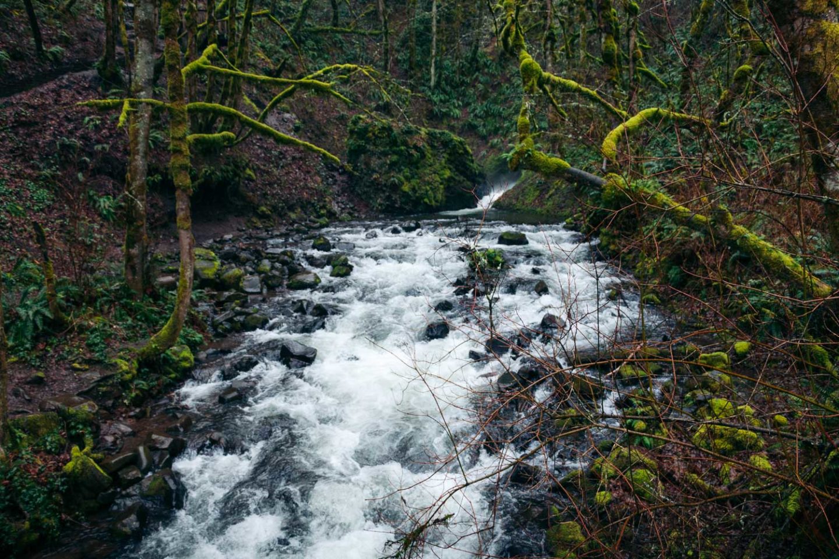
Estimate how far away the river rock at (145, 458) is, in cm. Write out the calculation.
Edge pixels: (144, 445), (145, 473)
True size ~ 32.3 cm
Size in pixels = sqrt((145 - 144)**2 + (473 - 445)**2) = 28 px
Focal length ~ 450 px
Depth = focal length * true size / size in pixels = 450 * 32.3 / 28 = 519.1 cm
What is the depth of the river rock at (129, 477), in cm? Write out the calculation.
Edge pixels: (117, 483), (140, 471)
True size ~ 28.8 cm
Size in pixels = sqrt((140 - 117)**2 + (483 - 471)**2) = 26 px
Depth = focal length * true size / size in pixels = 450 * 28.8 / 26 = 498.5 cm
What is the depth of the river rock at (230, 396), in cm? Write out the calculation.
Edge pixels: (217, 399), (243, 393)
True size ~ 39.8 cm
Size in pixels = sqrt((243 - 217)**2 + (399 - 393)**2) = 27 px
Depth = focal length * true size / size in pixels = 450 * 39.8 / 27 = 663.3 cm
